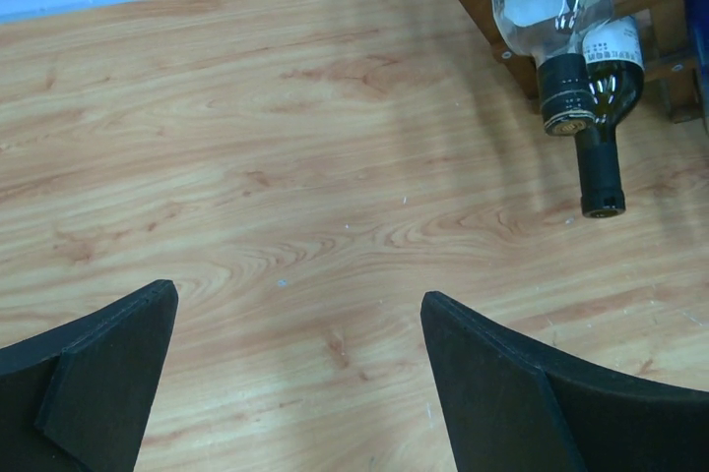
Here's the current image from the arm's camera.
lateral correction for the bottle at column 612, row 41: right
the bottle at column 612, row 41 ahead of fingertips along the gripper's pointing direction: 25.8 cm
